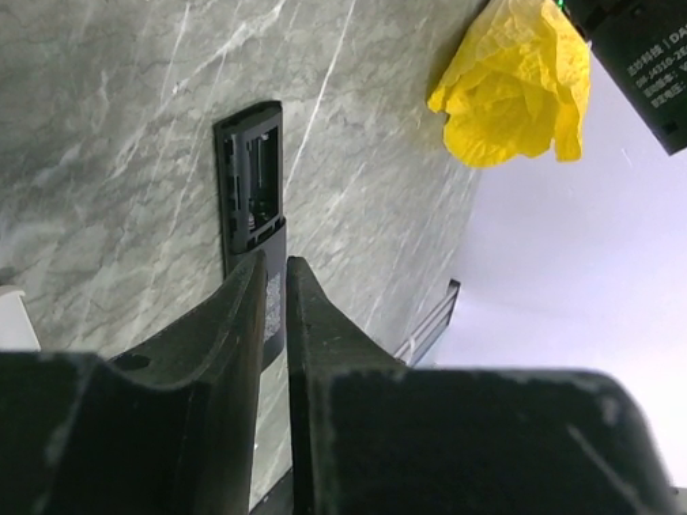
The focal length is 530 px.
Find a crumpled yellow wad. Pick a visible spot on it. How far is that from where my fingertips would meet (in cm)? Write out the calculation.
Where the fingertips would meet: pixel (276, 266), depth ≈ 14.9 cm
Crumpled yellow wad: pixel (512, 78), depth ≈ 39.4 cm
Ahead = object depth - fingertip depth = 39.4 - 14.9 = 24.5 cm
Right of the fingertips ≈ 16.6 cm
Down from the fingertips ≈ -11.1 cm
Total distance = sqrt(ahead^2 + right^2 + down^2) = sqrt(24.5^2 + 16.6^2 + (-11.1)^2) = 31.6 cm
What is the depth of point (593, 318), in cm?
66.5
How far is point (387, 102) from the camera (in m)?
0.35
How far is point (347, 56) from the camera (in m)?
0.28
